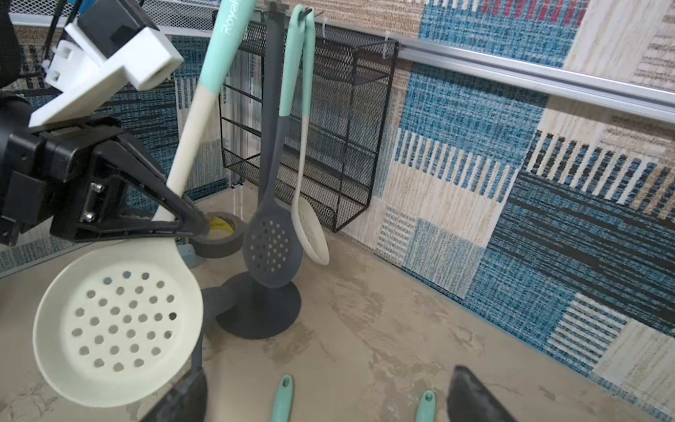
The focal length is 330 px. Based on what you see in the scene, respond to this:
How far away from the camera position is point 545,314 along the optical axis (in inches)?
22.48

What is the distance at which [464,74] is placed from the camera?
1.709ft

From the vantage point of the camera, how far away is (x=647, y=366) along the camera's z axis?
19.94 inches

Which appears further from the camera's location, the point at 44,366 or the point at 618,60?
the point at 618,60

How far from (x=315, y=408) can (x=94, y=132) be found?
37.5 centimetres

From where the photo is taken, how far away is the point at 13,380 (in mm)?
386

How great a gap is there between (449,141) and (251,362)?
45.3 cm

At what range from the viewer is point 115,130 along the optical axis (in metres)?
0.240

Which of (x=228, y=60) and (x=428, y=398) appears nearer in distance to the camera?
(x=228, y=60)

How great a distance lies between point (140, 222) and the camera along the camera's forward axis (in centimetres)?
23.4

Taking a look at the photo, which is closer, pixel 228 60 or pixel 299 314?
pixel 228 60

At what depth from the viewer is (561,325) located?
1.837ft

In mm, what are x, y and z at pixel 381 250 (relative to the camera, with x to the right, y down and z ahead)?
(94, 79, 726)

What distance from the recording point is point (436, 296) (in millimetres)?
631

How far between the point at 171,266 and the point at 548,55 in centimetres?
52.1

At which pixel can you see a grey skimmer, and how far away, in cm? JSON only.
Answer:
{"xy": [274, 238], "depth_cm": 46.2}

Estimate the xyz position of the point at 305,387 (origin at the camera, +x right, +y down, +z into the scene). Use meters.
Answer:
(-0.043, 0.219, 0.443)

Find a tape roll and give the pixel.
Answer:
[221,233]

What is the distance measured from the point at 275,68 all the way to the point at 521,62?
1.091 ft
